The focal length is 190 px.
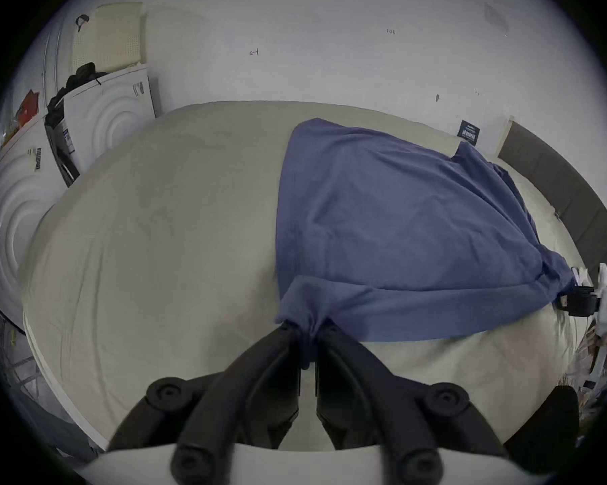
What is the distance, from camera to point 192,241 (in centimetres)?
18.5

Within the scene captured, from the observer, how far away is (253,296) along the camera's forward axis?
0.506 ft

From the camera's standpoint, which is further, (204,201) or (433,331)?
(204,201)

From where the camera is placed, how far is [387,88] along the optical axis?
0.704m

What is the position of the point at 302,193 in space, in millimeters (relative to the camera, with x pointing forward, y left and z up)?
(233, 2, 61)

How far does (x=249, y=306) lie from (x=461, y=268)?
23.9cm

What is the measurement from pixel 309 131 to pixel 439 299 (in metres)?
0.377

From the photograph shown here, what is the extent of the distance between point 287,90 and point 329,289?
1031 mm

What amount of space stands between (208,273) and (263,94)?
1.026 meters

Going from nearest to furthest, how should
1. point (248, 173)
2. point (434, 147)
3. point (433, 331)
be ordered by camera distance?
1. point (433, 331)
2. point (248, 173)
3. point (434, 147)

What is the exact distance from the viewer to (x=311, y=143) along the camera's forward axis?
32.0cm

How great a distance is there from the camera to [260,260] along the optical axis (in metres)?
0.176

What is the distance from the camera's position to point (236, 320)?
141 millimetres

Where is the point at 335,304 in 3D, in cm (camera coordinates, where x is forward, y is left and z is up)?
(14.7, -2.6, -5.0)

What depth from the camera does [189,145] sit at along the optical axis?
1.130 feet

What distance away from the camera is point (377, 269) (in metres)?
0.177

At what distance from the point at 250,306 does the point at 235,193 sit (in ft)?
0.499

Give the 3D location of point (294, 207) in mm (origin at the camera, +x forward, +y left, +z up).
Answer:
(219, 10, 41)

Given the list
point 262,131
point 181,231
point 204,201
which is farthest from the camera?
point 262,131

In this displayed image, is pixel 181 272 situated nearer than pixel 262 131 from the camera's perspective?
Yes

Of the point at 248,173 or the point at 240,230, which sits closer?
the point at 240,230

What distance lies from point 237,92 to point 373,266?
1.107 m

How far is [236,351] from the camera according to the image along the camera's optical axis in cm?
12.6
